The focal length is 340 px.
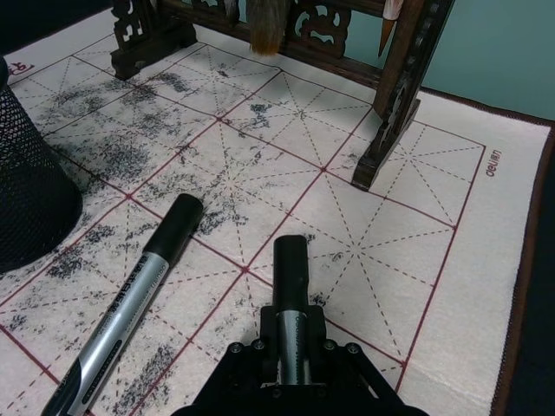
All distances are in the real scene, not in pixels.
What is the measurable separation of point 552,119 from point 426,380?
0.27m

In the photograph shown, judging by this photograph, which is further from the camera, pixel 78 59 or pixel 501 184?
pixel 78 59

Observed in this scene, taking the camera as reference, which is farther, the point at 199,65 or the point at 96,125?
the point at 199,65

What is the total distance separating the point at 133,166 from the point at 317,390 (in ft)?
0.68

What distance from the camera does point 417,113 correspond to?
1.000ft

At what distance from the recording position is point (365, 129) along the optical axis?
289 millimetres

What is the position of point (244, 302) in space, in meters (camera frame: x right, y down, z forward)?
(-0.017, 0.053, 0.192)

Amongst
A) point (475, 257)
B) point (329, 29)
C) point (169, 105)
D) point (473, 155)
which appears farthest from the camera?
point (169, 105)

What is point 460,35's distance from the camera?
292 millimetres

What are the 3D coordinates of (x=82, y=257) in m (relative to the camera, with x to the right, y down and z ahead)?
(-0.117, 0.030, 0.207)

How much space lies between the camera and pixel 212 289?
0.20m

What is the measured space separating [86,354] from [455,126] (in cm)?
31.1

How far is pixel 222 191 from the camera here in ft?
0.79

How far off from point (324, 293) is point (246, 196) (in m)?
0.09

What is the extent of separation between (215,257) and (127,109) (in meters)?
0.17

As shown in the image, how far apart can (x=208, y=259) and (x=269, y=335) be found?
0.08 metres

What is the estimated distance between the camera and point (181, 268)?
20.5 centimetres

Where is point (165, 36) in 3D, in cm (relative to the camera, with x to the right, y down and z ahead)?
(-11.0, -17.2, 34.0)

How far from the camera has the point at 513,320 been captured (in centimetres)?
18.6

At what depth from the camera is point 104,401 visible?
0.16m

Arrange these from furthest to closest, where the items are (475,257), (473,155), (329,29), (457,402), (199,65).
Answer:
(199,65) > (473,155) > (329,29) > (475,257) > (457,402)

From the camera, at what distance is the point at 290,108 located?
30.4 cm
